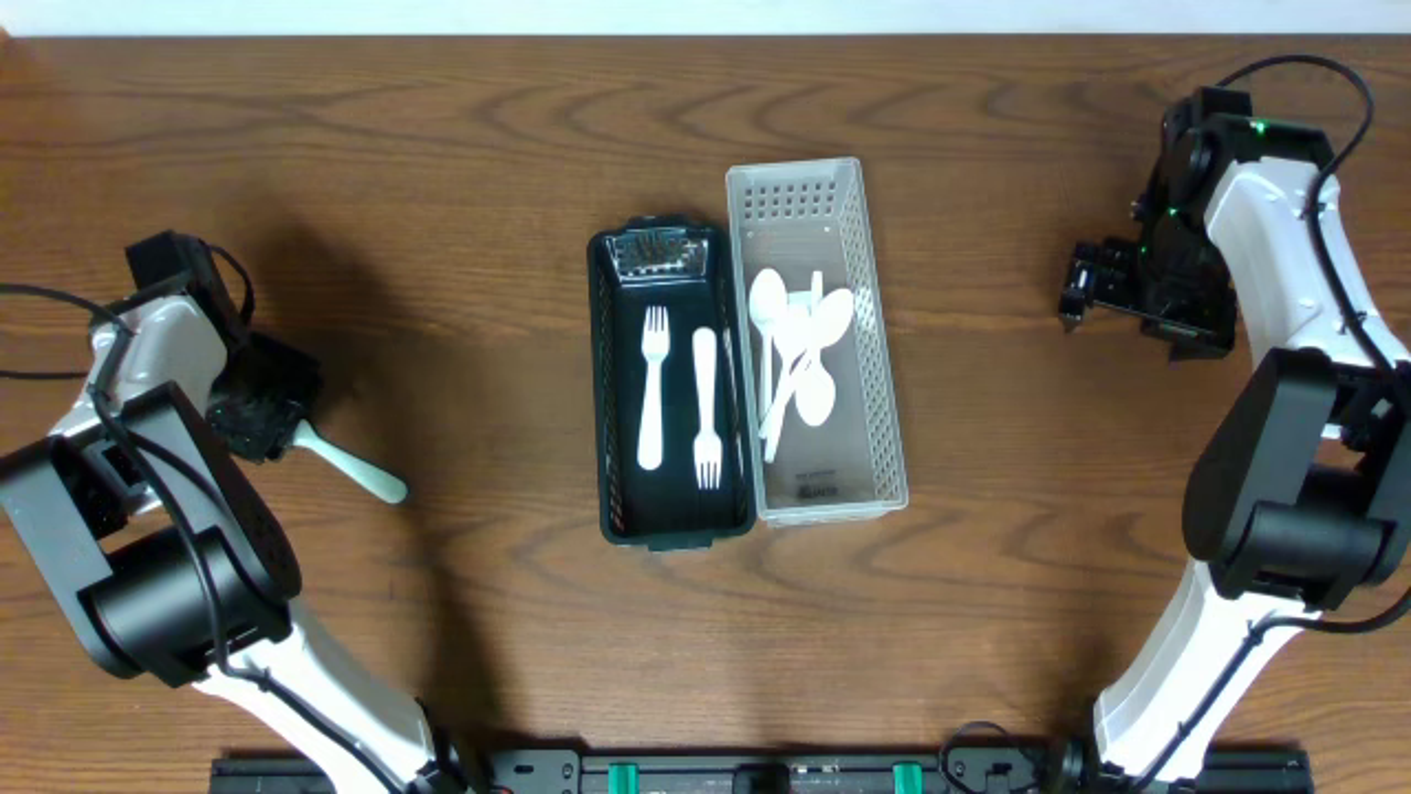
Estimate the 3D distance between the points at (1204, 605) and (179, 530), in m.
0.542
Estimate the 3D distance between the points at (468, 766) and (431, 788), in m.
0.054
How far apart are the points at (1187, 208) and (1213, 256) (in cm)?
5.8
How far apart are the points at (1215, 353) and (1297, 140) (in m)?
0.213
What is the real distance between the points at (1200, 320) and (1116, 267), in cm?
7.5
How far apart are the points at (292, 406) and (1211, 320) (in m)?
0.749
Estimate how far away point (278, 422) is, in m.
0.839
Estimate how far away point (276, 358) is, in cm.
85.6
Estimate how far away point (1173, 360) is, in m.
0.872
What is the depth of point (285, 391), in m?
0.835
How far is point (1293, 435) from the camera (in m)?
0.494
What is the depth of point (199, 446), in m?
0.493
